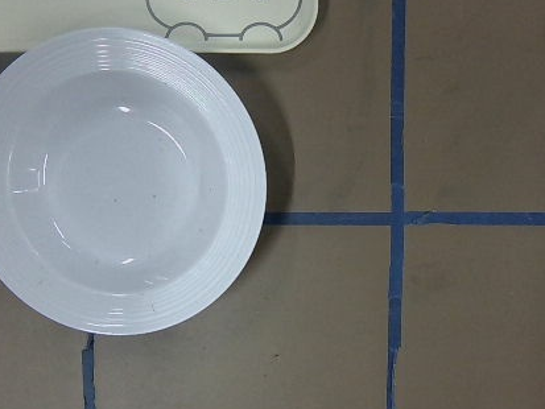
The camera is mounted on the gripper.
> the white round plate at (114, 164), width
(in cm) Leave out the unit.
22.1
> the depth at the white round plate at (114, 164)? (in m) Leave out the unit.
0.467
